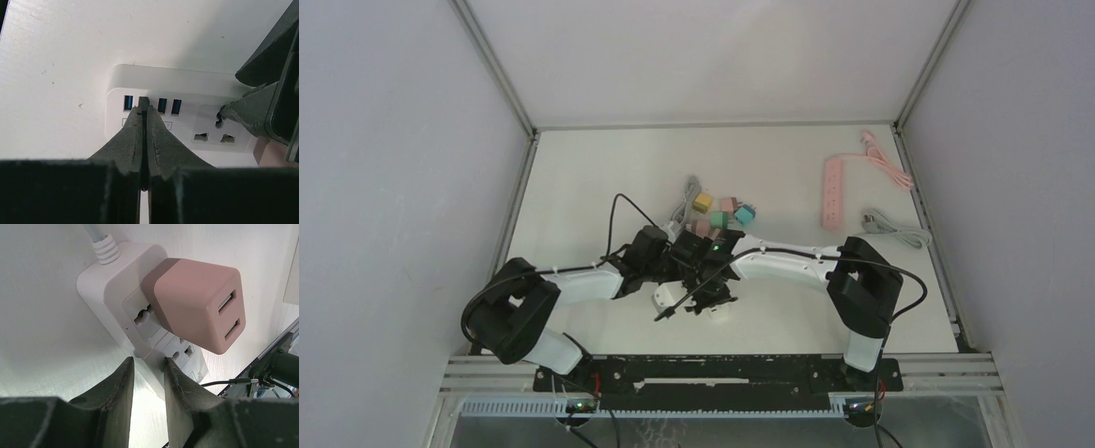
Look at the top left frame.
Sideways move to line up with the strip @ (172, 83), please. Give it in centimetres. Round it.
right by 2 cm
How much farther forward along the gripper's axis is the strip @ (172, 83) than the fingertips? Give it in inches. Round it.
about 1 in
